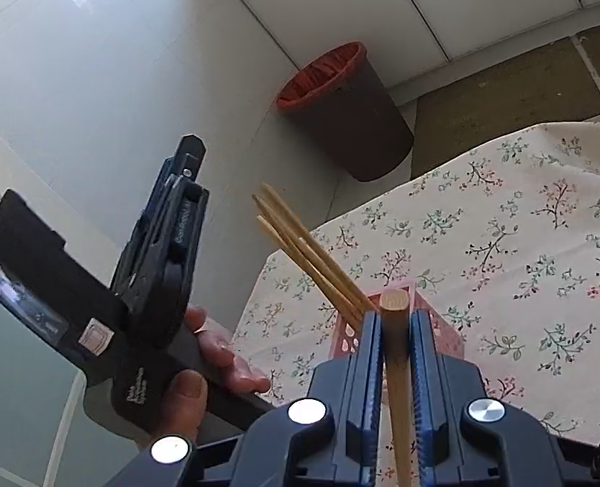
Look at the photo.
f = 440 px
1. Between the spot at pixel <478, 354> and the spot at pixel <63, 440>, which is at greater depth?
the spot at pixel <63, 440>
2. How far from the camera would you say the spot at pixel <291, 86> is?
~114.5 cm
3. Which sits in front relative to the camera, the spot at pixel <35, 239> or the spot at pixel <224, 228>?
the spot at pixel <35, 239>
4. Who's farther from the camera here, the spot at pixel <327, 40> or the spot at pixel <559, 24>?
the spot at pixel <327, 40>
5. Give me the direct distance from the spot at pixel <327, 40> to the spot at pixel <63, 440>.
~113.1 cm
